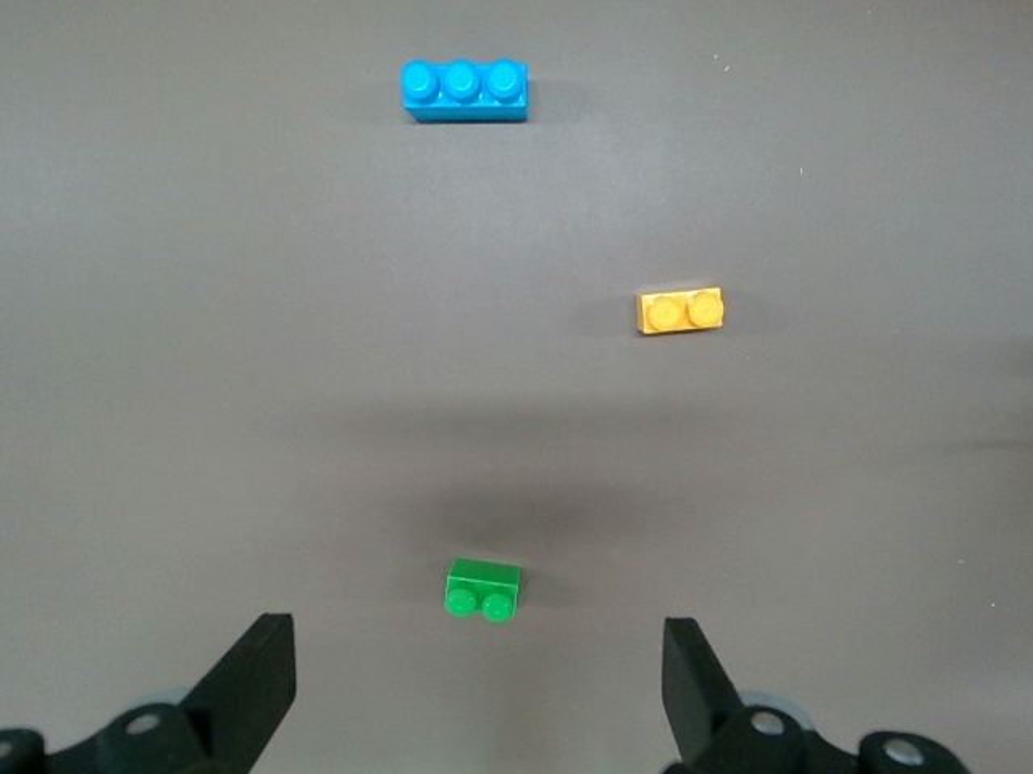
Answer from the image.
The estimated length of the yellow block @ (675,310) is 2.5 inches.
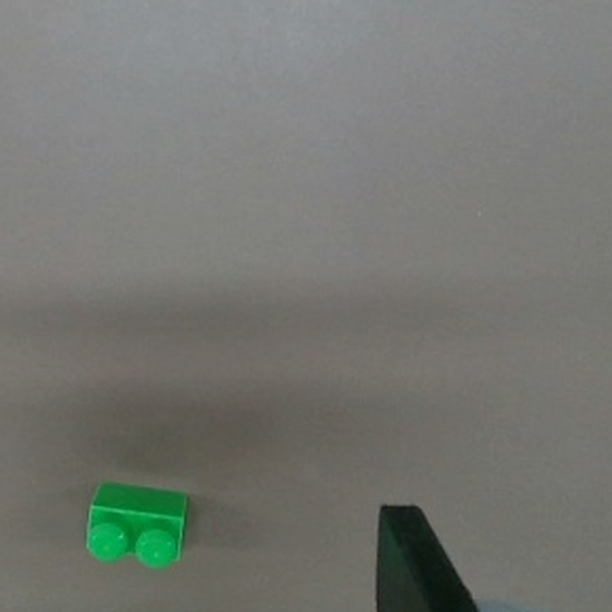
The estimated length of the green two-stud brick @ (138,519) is 2.4 inches.
